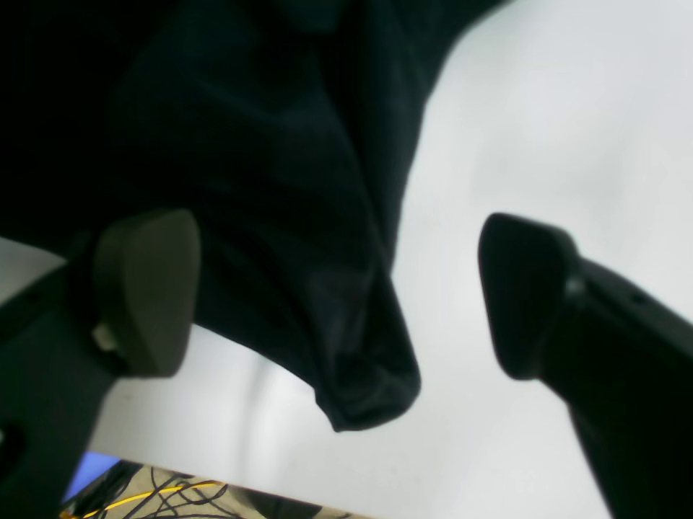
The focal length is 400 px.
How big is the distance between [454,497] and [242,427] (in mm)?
117

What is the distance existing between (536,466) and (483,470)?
28 millimetres

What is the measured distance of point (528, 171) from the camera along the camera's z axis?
0.21 meters

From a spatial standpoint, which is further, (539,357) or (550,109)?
(550,109)

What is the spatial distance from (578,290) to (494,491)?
0.19 m

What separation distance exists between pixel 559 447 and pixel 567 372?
17.3 centimetres

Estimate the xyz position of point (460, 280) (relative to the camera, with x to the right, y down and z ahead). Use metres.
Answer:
(0.059, 0.011, 0.208)

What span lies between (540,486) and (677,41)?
0.786 feet

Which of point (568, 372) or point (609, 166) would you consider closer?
point (568, 372)

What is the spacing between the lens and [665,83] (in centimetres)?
20.3

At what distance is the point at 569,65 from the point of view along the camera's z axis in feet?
0.67

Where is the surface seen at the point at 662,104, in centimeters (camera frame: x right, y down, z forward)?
(16.1, -7.9, 20.4)

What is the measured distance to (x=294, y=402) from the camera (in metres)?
0.21

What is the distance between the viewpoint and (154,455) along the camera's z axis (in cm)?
21.1

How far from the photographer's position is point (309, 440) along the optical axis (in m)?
0.21

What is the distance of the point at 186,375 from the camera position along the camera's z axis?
0.693 ft

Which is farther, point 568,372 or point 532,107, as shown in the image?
point 532,107

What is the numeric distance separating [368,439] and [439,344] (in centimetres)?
6.2

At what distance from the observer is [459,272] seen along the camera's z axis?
208 mm

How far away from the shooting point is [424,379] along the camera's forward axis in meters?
0.21

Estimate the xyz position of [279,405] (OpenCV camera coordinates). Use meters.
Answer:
(-0.036, 0.078, 0.210)
